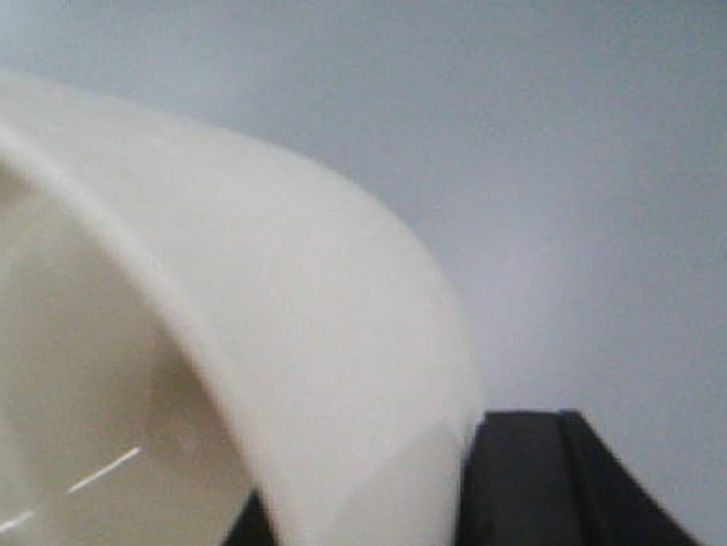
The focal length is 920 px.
Depth comparison of the surface at (502,47) and the surface at (392,373): the farther is the surface at (502,47).
The estimated depth of the white bin located at (263,315) from the camera is 11.0 cm.
Between the surface at (455,2) and the surface at (172,230), the more distant from the lens is the surface at (455,2).
